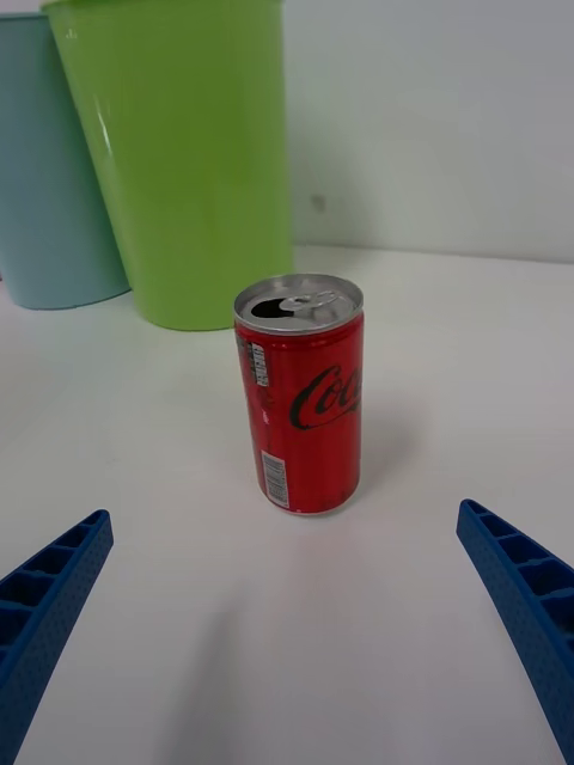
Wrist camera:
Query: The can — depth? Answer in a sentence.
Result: The can sits about 17.9cm away.
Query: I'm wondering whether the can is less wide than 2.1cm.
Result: No
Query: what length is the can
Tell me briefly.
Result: Estimated 10.9cm.
